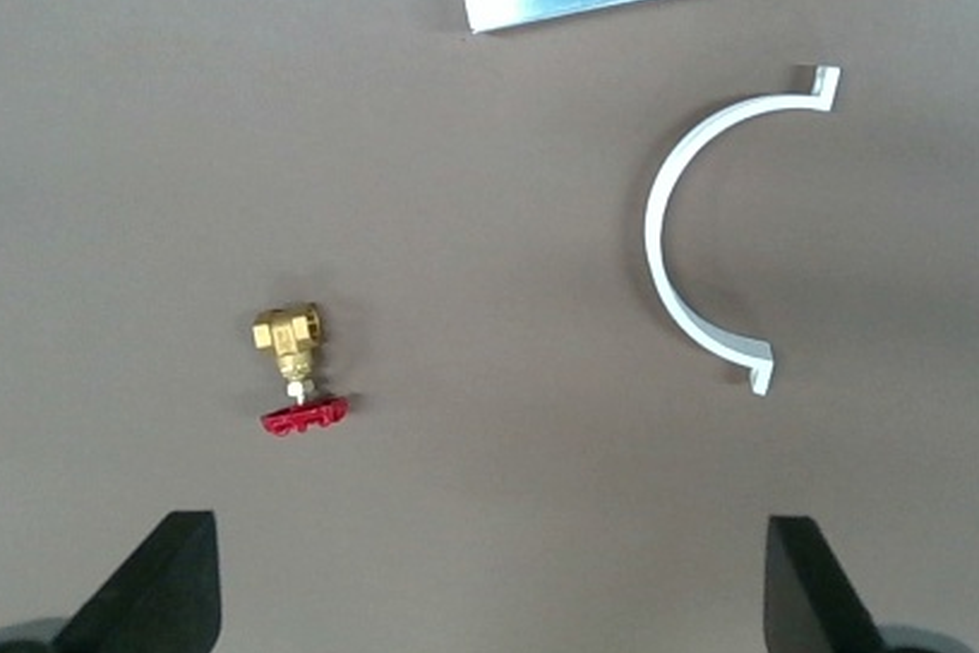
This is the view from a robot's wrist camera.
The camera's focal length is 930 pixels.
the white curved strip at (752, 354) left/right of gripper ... right
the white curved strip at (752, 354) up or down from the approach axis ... down
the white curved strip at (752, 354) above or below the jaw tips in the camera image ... above
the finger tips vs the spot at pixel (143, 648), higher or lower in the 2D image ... higher
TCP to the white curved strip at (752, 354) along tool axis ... 0.394 meters
